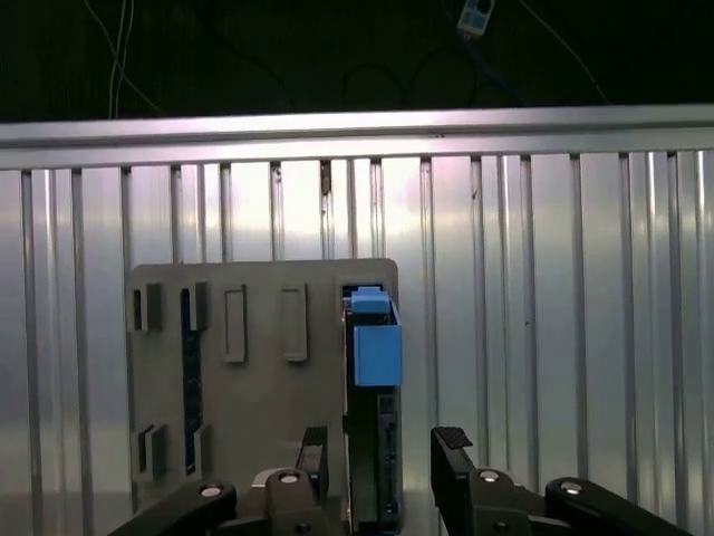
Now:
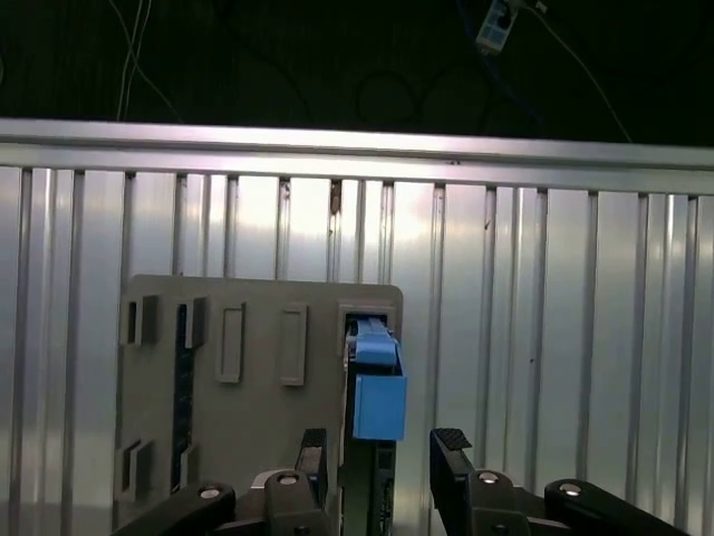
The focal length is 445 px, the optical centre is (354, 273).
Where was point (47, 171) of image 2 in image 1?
[45, 172]
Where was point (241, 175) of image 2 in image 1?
[233, 163]
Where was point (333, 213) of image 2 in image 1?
[324, 194]
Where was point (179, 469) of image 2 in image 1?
[192, 448]
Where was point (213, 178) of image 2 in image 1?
[206, 167]
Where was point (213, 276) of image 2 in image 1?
[213, 261]
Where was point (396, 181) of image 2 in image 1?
[383, 158]
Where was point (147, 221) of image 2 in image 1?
[146, 214]
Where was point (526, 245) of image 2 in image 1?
[513, 213]
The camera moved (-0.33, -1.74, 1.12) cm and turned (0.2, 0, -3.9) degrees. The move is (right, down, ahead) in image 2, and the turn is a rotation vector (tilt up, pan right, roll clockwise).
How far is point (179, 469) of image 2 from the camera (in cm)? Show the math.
Match in image 1: (192, 448)
Lens distortion: small
With the camera's turn undone = (192, 448) rotated by (-0.2, 0, 3.9) degrees = (180, 438)
Parallax in y = 438 − 469 = -31 px
Pixels from centre = 438 − 273 = 165 px
Depth = (focal length × move down − pixels from centre × move ahead) ÷ parallax = (445 × (-1.74) − 165 × 1.12) ÷ (-31) = (-774.3 − 184.8) ÷ (-31) = -959.1 ÷ (-31) = 30.9 cm
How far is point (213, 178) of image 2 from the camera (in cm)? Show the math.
Match in image 1: (206, 167)
Lens distortion: small
With the camera's turn undone = (206, 167) rotated by (-0.2, 0, 3.9) degrees = (214, 159)
Parallax in y = 159 − 178 = -19 px
Pixels from centre = 159 − 273 = -114 px
Depth = (focal length × move down − pixels from centre × move ahead) ÷ parallax = (445 × (-1.74) − (-114) × 1.12) ÷ (-19) = (-774.3 − (-127.68)) ÷ (-19) = -646.62 ÷ (-19) = 34.0 cm
